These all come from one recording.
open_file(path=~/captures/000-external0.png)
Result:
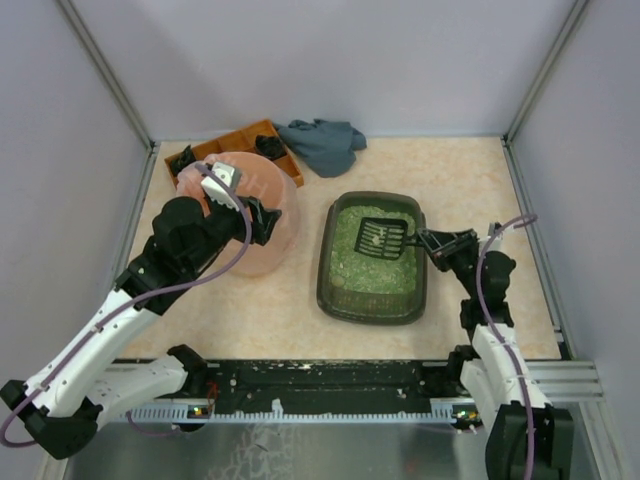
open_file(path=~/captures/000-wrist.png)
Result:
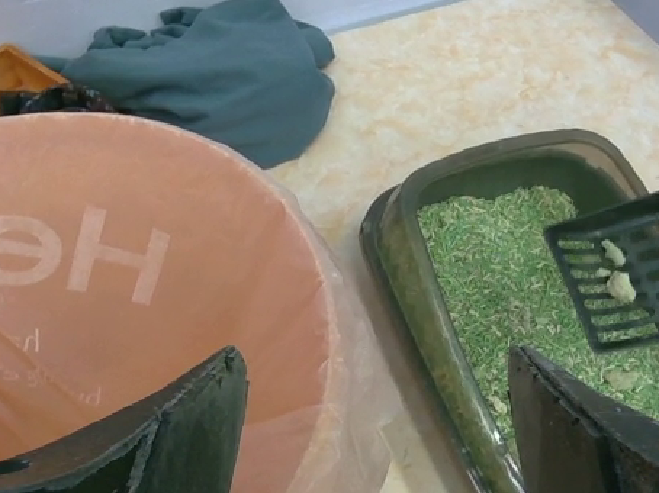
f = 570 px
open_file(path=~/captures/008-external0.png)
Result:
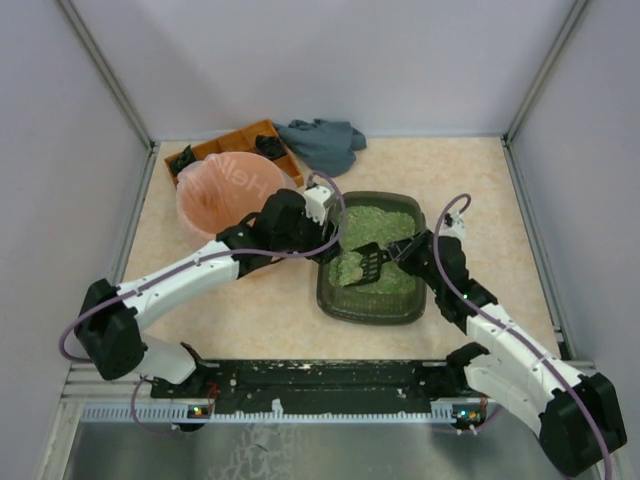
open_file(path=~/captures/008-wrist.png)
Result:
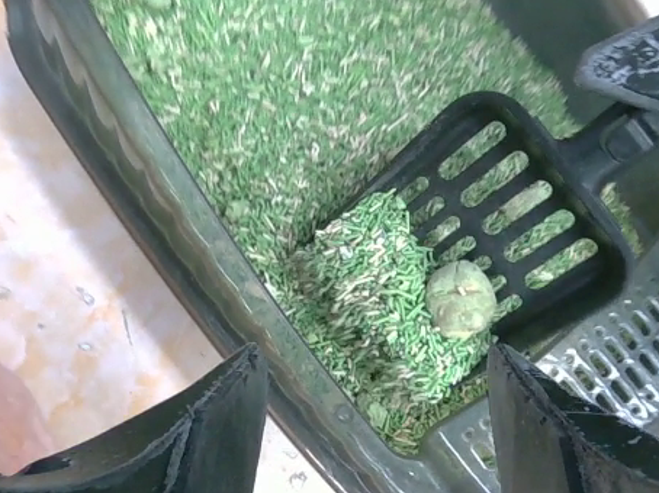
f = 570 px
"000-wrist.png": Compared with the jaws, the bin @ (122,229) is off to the left.
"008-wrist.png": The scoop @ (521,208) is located eleven centimetres from the end effector's fingertips.
